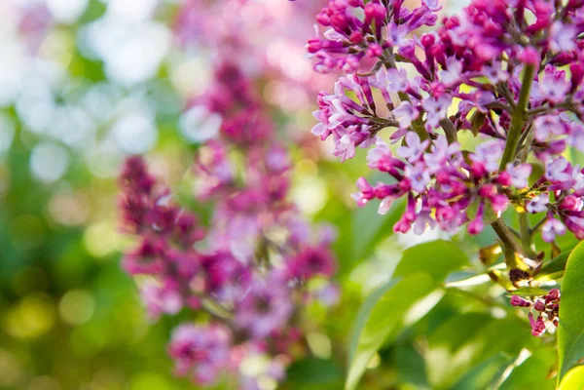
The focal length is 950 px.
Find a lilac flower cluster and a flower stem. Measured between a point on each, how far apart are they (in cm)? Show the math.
Lilac flower cluster: at (541, 310), depth ≈ 32.4 cm
Flower stem: at (511, 153), depth ≈ 31.6 cm
Gap across the image ≈ 5.4 cm
Depth gap = 32.4 − 31.6 = 0.8 cm
Total distance = √(gap across the image² + depth gap²) = √(5.4² + 0.8²) = 5.5 cm
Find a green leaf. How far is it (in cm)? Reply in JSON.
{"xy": [432, 259], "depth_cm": 38.3}
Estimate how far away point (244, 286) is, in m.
0.523
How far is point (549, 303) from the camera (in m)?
0.327
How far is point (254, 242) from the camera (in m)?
0.554
